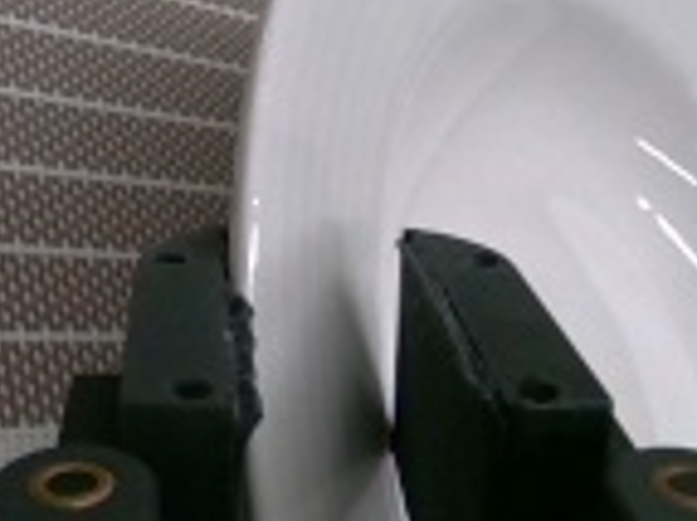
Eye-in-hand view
<question>what depth is the plate at column 582, row 119 at
In cm, please. Roughly is fine. Use a full sentence.</question>
<answer>The depth of the plate at column 582, row 119 is 20 centimetres.</answer>
<question>What is the depth value of pixel column 465, row 362? In cm, please. Roughly is fine. Use a full sentence.</question>
<answer>In this image, the depth of pixel column 465, row 362 is roughly 8 centimetres.</answer>
<question>What's the straight distance from the plate at column 582, row 119 over to pixel column 460, row 318? In cm, please. Roughly is fine. Use a full sentence.</question>
<answer>The 3D distance between the plate at column 582, row 119 and pixel column 460, row 318 comes to 12 centimetres.</answer>
<question>Calculate the distance from pixel column 465, row 362 to pixel column 236, row 421. In cm, please. Roughly is fine. Use a full sentence.</question>
<answer>As the crow flies, pixel column 465, row 362 to pixel column 236, row 421 is 2 centimetres.</answer>
<question>Depth check: which is nearer the camera, pixel column 109, row 469 or pixel column 299, row 167? Use a full sentence.</question>
<answer>Pixel column 109, row 469 and pixel column 299, row 167 differ in depth, and the closer of them is pixel column 109, row 469.</answer>
<question>Looking at this photo, what's the depth of pixel column 372, row 430? In cm, please. Roughly is fine. Use a full sentence.</question>
<answer>The range from the camera to pixel column 372, row 430 is 10 centimetres.</answer>
<question>Does the camera see pixel column 90, row 119 at a greater distance than pixel column 236, row 421? Answer yes or no.</question>
<answer>yes</answer>
